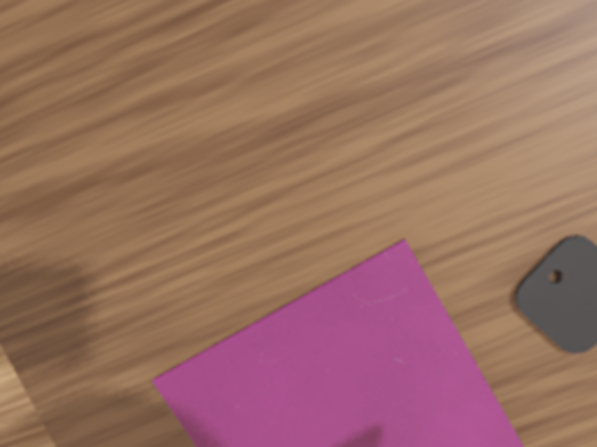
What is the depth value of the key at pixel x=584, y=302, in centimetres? About 18.6 cm from the camera.
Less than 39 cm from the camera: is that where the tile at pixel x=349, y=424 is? yes
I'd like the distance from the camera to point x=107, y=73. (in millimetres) It's 197 mm away.
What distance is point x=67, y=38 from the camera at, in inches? It's roughly 7.8 in from the lens.
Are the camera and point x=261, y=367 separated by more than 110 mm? yes
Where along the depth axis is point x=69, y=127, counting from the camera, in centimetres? That's 20.1 cm.
